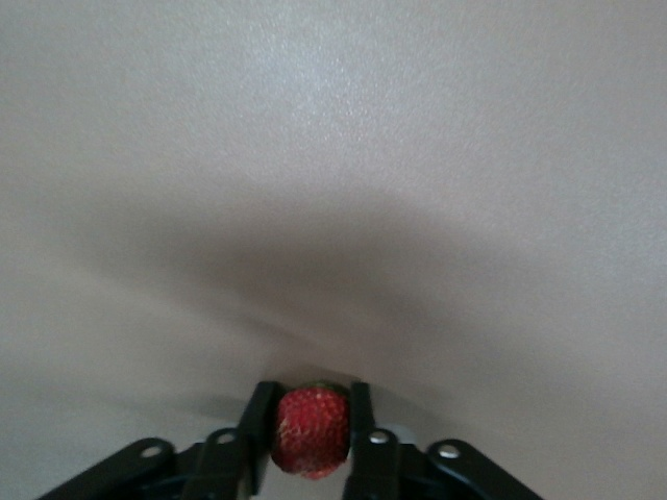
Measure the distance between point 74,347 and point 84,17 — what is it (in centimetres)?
11.1

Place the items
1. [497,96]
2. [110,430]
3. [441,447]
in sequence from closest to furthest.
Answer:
1. [441,447]
2. [497,96]
3. [110,430]

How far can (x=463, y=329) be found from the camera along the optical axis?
149 millimetres

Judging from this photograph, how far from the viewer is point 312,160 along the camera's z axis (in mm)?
134

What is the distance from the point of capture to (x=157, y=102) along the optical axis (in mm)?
129

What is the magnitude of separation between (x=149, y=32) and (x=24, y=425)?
14.9 cm

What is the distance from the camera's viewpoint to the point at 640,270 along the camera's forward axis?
14.6 centimetres

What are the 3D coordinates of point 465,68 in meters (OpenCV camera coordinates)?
(0.041, -0.060, 0.129)

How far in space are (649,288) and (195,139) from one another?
0.170 metres

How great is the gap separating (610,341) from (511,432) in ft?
0.170

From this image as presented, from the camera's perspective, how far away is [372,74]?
12.9 centimetres

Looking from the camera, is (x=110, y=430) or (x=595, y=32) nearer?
(x=595, y=32)

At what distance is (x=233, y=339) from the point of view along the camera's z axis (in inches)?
5.78

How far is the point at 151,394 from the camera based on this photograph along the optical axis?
0.151 metres

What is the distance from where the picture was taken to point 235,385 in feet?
0.495

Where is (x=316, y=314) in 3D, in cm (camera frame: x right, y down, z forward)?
(-0.7, 2.1, 14.6)

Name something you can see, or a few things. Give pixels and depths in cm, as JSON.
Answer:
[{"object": "strawberry", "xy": [311, 430], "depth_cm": 13.2}]
